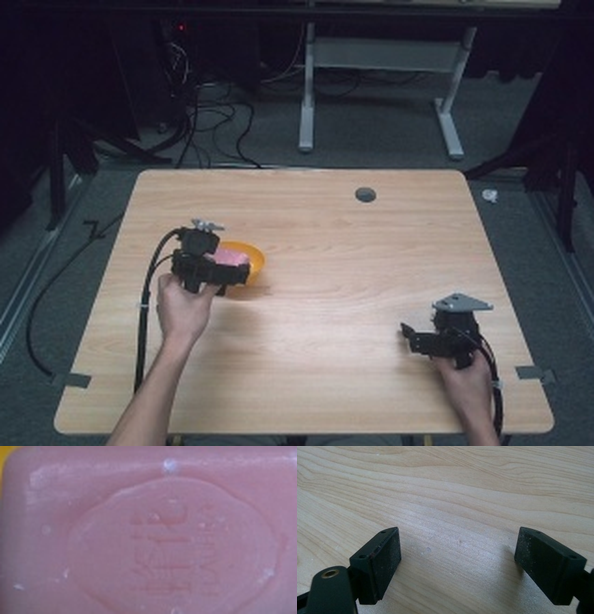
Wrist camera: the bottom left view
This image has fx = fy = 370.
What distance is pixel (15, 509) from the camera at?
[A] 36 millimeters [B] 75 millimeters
B
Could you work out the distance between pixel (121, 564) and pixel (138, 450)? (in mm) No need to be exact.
25 millimeters
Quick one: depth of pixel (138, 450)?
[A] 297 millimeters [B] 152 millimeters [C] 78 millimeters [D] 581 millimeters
C
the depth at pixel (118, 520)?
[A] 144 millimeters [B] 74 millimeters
B
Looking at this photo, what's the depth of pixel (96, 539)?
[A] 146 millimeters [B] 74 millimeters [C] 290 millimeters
B
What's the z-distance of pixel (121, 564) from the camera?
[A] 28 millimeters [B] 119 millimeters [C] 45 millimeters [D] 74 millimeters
D
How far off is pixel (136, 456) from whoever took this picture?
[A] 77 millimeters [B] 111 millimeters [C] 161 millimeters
A
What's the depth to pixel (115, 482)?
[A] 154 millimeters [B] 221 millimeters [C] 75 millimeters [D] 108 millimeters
C
